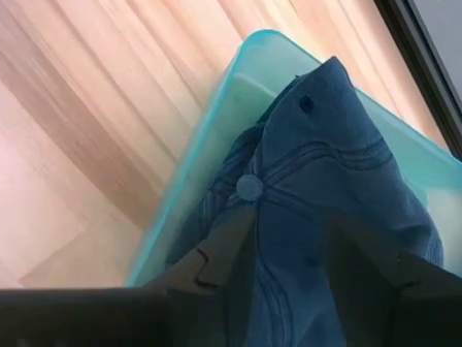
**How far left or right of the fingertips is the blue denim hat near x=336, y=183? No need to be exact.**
Right 3 centimeters

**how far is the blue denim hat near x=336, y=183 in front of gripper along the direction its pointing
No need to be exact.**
8 centimeters

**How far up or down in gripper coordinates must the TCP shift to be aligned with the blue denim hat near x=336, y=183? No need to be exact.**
Down 2 centimeters

